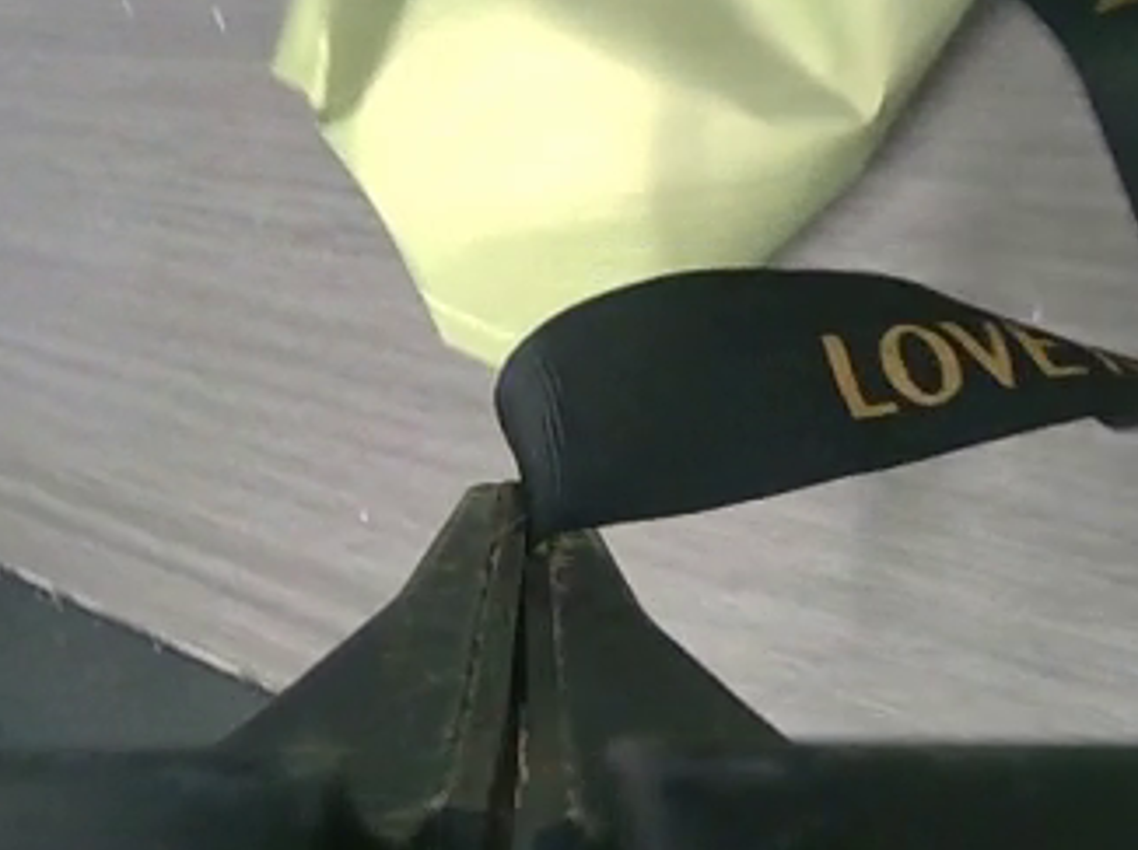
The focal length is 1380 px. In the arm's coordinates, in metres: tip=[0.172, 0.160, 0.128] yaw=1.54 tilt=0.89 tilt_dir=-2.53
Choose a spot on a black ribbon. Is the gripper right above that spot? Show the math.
Black ribbon: pixel (688, 393)
Going straight down, the gripper lands at: (934, 354)
Offset right in the image ≈ 0.019 m (measured in the arm's xy plane; from this camera angle, the point appears left of the landing spot)
Offset up in the image ≈ 0.018 m (measured in the arm's xy plane; from this camera angle, the point appears below the landing spot)
Image right, in the arm's axes = (cos(yaw), sin(yaw)) = (cos(1.54), sin(1.54)) = (0.031, 1.000)
Image up, in the arm's axes = (-sin(yaw), cos(yaw)) = (-1.000, 0.031)
Move = offset right × image right + offset up × image up = 0.019 × (0.031, 1.000) + 0.018 × (-1.000, 0.031) = (-0.017, 0.020) m
Target = tip + move = (0.172, 0.160) + (-0.017, 0.020) = (0.155, 0.180) m
Distance to move = √((-0.017)² + 0.020²) = 0.026 m
Lined up (within 0.02 m)? 0.026 ≥ 0.02, so no
